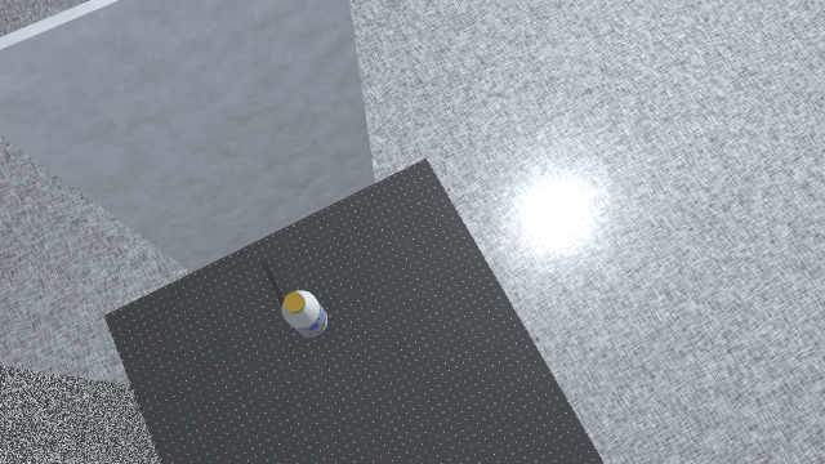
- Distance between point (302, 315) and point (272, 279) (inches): 7.2
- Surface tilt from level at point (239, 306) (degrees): 0
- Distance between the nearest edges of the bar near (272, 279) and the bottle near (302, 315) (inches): 0.6
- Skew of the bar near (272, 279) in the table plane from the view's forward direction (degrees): 28
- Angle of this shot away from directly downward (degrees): 17
